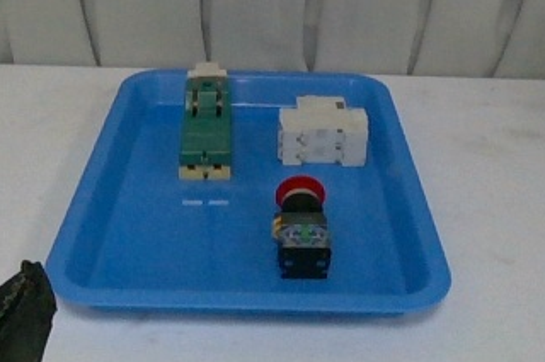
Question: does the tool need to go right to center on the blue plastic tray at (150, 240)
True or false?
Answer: false

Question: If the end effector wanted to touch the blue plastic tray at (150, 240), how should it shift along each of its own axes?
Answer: 8.7 cm left; 25.9 cm down; 32.8 cm forward

